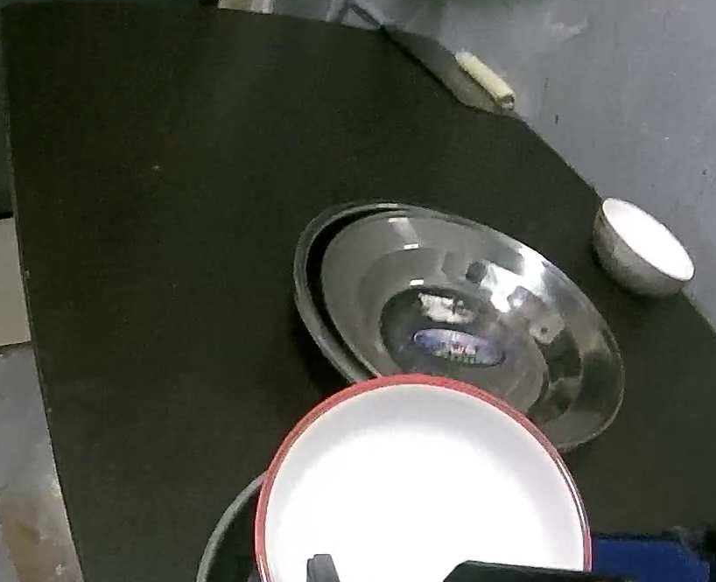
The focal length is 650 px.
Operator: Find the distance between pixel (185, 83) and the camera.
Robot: Looks like 47.1 cm.
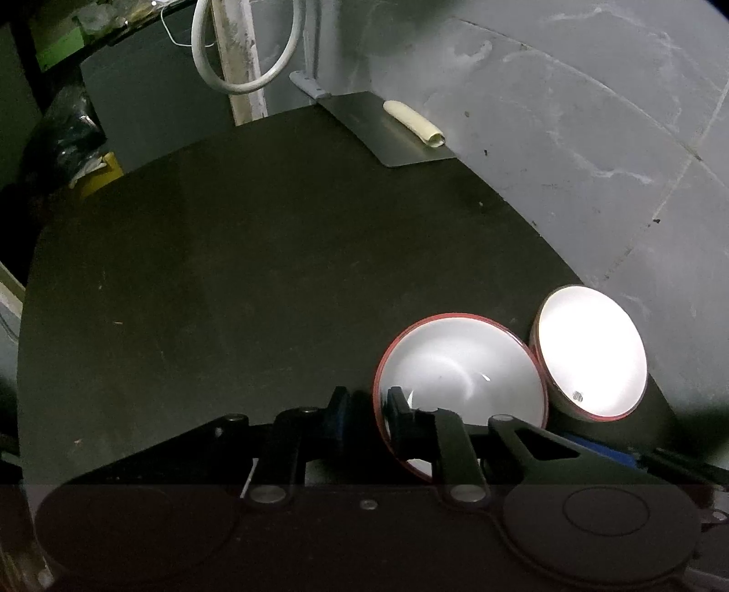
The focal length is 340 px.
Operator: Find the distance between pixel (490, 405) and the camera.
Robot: Looks like 17.9 cm.
